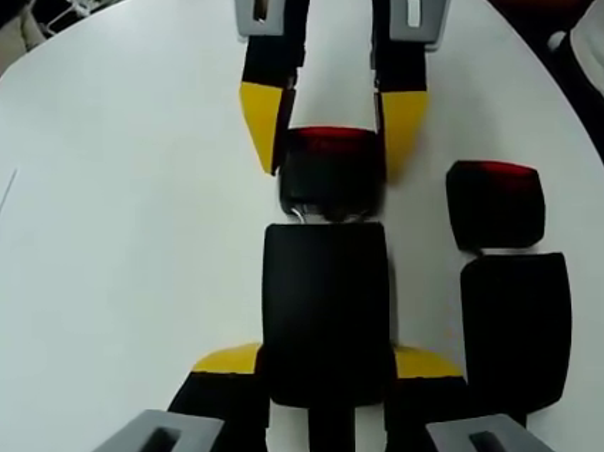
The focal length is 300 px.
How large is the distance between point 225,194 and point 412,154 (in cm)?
11.3

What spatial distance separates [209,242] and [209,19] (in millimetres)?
282

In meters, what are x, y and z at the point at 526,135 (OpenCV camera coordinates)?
(0.166, -0.065, 0.171)

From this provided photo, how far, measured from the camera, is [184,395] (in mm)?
72

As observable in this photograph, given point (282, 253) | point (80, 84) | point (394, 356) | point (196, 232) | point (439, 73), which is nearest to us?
point (394, 356)

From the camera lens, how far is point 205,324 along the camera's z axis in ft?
0.45

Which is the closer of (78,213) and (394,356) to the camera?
(394,356)

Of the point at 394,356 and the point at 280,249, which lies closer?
the point at 394,356

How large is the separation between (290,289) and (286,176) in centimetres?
6.0

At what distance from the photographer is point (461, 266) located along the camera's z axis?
0.451 feet

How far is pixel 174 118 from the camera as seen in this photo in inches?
7.91

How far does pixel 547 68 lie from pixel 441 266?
283mm

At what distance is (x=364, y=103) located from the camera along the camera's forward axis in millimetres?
191

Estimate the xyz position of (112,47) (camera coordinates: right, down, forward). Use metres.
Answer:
(-0.255, -0.225, 0.288)

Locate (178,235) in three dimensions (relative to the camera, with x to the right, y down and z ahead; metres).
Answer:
(-0.069, 0.006, 0.159)

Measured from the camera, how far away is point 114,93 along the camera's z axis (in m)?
0.23

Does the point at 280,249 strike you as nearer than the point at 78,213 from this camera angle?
Yes

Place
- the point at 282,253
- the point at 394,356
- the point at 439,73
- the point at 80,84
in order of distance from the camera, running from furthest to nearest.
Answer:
the point at 80,84 → the point at 439,73 → the point at 282,253 → the point at 394,356

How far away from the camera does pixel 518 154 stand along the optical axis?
0.17 meters

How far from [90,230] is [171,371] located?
10.8cm

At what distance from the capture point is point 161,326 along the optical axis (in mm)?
137

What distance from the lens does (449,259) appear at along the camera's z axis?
14.0 cm

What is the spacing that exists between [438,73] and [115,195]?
25.9cm
